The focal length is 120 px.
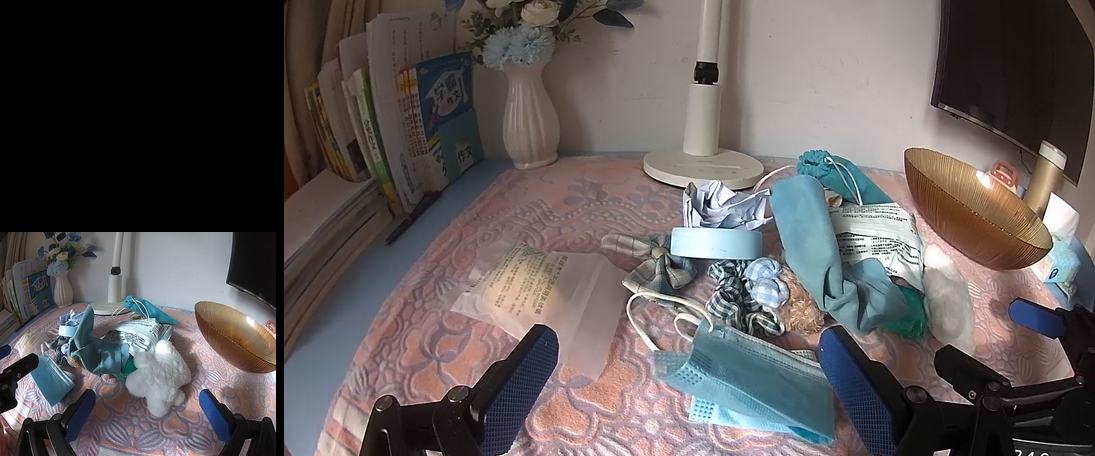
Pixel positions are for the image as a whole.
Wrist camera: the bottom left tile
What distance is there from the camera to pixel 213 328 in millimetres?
173

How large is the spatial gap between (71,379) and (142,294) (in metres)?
0.41

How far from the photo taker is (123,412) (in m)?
0.14

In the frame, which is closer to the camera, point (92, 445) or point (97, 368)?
point (92, 445)

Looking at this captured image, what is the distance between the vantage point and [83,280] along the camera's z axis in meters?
0.47

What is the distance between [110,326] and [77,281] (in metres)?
0.37

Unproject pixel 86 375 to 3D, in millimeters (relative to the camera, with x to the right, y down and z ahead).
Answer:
(-84, 49, 181)

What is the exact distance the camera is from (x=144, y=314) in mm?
253

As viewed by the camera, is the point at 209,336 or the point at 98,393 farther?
the point at 209,336

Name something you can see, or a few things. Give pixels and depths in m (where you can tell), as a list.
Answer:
- white plush toy (159, 375): 0.131 m
- amber glass bowl (235, 339)
- printed plastic packet (141, 335): 0.181 m

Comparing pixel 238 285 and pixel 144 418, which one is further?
pixel 238 285

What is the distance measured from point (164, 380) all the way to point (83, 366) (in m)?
0.13

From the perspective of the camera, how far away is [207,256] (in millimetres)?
316

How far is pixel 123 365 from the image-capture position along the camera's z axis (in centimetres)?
16.5

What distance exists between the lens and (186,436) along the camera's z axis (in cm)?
10.8

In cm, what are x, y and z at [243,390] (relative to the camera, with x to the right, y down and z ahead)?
(18.9, 8.0, 15.1)

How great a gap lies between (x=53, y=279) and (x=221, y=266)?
2.530ft

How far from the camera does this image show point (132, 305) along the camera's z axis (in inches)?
9.95
